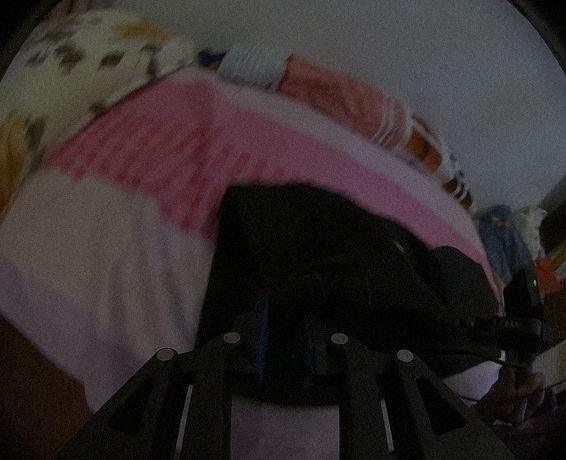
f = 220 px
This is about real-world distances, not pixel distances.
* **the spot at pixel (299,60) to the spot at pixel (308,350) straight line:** 64.2 centimeters
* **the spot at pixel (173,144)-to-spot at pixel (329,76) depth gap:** 18.4 centimeters
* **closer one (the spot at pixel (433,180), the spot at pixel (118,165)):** the spot at pixel (118,165)
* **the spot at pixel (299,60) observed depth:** 44.4 centimeters
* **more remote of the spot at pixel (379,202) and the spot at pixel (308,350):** the spot at pixel (379,202)
